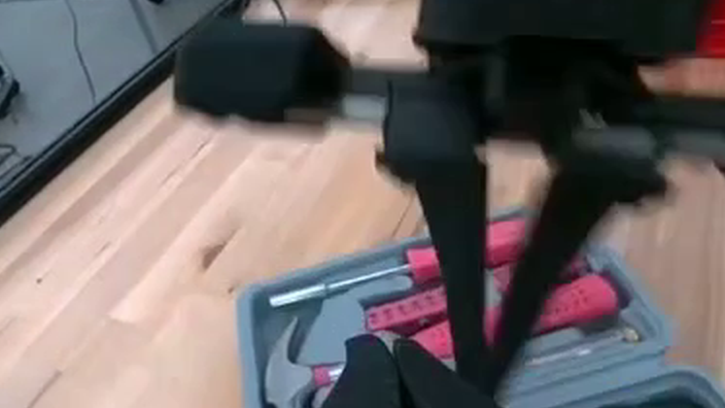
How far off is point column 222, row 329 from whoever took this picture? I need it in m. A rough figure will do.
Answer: Around 0.38m.
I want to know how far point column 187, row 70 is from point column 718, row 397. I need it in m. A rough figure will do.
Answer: Roughly 0.24m.
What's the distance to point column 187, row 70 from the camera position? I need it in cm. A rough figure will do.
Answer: Looks like 17cm.
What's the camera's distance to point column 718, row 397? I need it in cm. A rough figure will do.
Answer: Roughly 26cm from the viewpoint.
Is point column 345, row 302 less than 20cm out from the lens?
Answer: nope
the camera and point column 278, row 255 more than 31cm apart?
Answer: yep
